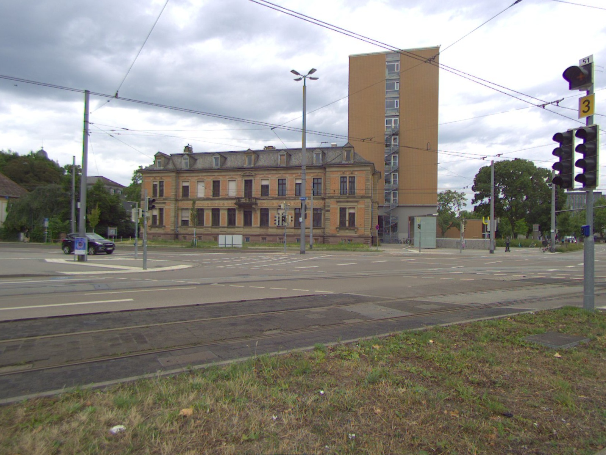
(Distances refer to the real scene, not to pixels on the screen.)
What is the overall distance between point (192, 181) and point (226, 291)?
50.6 metres

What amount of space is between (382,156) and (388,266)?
60.6 metres

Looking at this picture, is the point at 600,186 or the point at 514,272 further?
the point at 600,186

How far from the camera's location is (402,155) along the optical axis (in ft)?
252

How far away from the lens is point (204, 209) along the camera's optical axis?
2231 inches

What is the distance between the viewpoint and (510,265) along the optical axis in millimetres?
19288

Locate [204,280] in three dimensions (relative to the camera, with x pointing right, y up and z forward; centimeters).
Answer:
(-314, -162, 1180)

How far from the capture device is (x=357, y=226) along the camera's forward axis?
50876 millimetres

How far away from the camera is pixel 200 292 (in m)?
9.11

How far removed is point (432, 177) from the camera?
248ft

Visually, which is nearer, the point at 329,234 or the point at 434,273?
the point at 434,273

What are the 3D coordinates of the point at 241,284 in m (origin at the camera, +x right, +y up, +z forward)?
(-1.81, -1.60, 10.88)

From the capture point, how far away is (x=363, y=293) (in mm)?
9516

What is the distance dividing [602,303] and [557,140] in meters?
3.77

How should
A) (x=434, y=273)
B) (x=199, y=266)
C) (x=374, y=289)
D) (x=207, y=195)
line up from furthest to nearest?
(x=207, y=195), (x=199, y=266), (x=434, y=273), (x=374, y=289)

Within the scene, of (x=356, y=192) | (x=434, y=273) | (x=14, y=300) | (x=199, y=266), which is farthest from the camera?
(x=356, y=192)

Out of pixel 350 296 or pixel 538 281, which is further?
pixel 538 281

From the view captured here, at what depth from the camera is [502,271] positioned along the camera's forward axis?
16.5 m

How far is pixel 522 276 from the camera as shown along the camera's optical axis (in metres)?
14.0

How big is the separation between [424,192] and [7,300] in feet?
246

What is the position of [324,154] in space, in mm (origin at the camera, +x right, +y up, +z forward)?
(3093, 10213, 54231)

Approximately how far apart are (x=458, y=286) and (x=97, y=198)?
203 feet

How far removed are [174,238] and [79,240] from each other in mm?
33725
